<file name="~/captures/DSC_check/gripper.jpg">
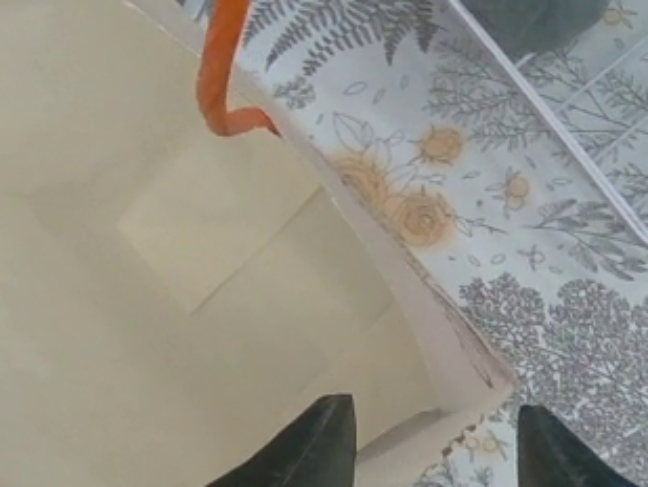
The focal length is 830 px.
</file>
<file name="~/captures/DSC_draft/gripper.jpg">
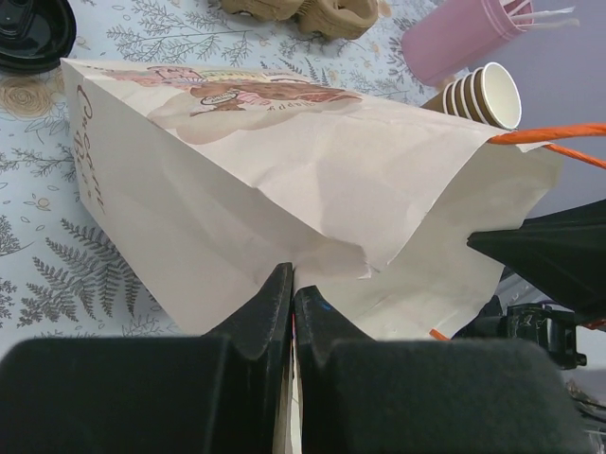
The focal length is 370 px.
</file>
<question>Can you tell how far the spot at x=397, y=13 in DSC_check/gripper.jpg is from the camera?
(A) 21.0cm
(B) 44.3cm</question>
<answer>(B) 44.3cm</answer>
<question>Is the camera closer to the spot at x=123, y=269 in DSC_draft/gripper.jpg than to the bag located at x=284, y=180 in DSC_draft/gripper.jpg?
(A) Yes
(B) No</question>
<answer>(B) No</answer>
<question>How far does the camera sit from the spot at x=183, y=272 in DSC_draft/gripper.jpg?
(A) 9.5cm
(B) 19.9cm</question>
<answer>(B) 19.9cm</answer>
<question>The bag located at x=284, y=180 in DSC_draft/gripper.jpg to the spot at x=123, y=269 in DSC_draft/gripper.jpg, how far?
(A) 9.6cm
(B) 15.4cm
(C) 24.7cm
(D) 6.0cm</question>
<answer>(C) 24.7cm</answer>
